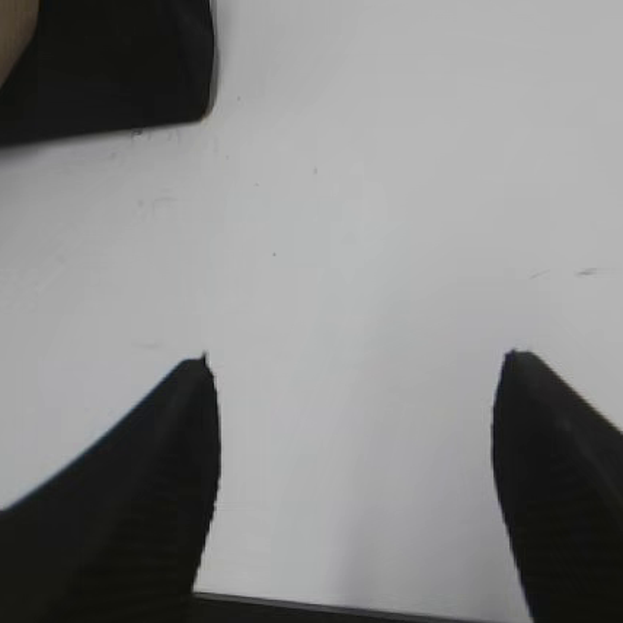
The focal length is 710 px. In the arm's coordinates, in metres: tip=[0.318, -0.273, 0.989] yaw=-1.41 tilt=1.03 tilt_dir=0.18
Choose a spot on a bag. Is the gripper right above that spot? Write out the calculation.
Bag: at (117, 29)
Where the gripper would land: (367, 619)
Error right in the image ≈ -0.134 m
Error up in the image ≈ 0.292 m
Image right, in the arm's axes = (cos(yaw), sin(yaw)) = (cos(-1.41), sin(-1.41)) = (0.160, -0.987)
Image up, in the arm's axes = (-sin(yaw), cos(yaw)) = (0.987, 0.160)
Move = error right · image right + error up · image up = -0.134 · (0.160, -0.987) + 0.292 · (0.987, 0.160) = (0.267, 0.179) m
Target = tip + move = (0.318, -0.273) + (0.267, 0.179) = (0.585, -0.094) m
Length of the move = √(0.267² + 0.179²) = 0.321 m
Lined up (within 0.02 m)? 0.321 ≥ 0.02, so no
